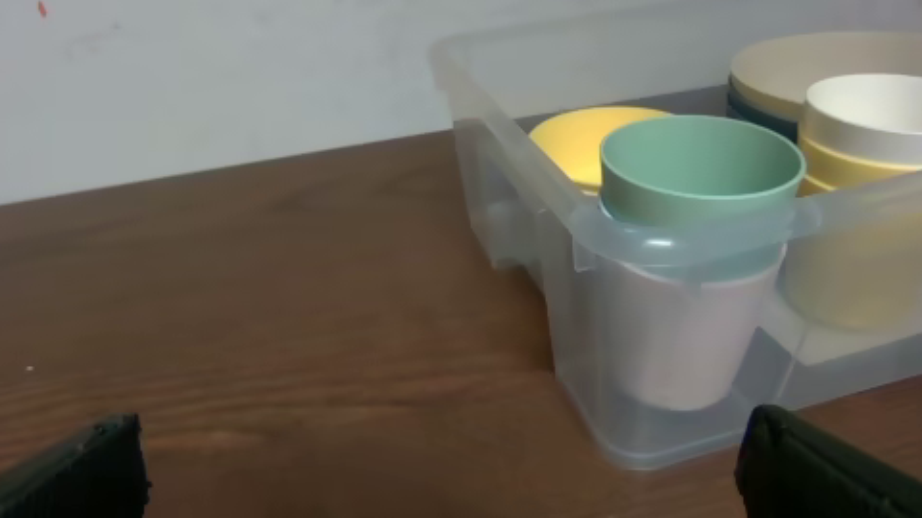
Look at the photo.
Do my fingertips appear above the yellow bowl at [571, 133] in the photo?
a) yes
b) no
b

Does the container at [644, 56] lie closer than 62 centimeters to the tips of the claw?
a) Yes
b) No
a

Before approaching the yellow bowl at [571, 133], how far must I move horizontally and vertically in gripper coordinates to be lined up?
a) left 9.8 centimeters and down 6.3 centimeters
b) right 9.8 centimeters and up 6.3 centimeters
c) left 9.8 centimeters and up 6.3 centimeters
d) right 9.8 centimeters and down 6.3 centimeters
d

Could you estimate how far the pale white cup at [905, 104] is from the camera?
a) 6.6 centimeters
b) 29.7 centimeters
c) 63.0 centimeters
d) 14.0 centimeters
b

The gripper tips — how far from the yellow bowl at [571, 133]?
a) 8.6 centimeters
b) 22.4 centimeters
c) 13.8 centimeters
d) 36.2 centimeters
d

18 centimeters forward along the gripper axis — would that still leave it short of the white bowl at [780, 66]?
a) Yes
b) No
a

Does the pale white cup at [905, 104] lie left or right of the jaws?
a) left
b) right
b

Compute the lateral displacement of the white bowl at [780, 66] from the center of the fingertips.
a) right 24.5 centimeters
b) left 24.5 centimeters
a

